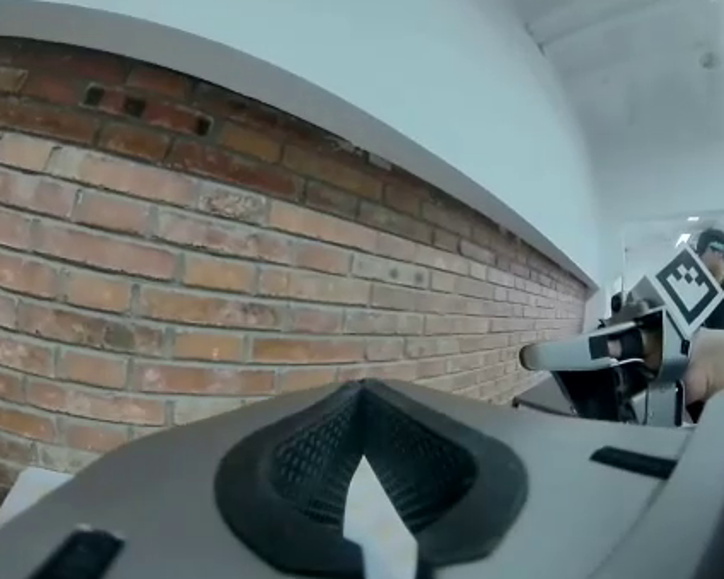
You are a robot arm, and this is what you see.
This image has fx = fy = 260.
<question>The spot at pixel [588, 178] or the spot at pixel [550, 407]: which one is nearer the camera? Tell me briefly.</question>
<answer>It's the spot at pixel [550, 407].</answer>
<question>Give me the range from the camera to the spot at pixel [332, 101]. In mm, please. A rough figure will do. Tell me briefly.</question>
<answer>Its depth is about 326 mm.</answer>
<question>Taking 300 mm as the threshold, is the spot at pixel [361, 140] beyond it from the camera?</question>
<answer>Yes.</answer>
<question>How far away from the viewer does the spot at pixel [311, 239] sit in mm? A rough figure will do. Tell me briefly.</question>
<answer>466 mm, roughly.</answer>
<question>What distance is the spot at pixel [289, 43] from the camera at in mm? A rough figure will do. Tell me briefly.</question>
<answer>256 mm.</answer>
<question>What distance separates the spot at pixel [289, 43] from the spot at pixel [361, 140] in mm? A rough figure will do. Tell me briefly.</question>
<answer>Straight line: 213 mm.</answer>
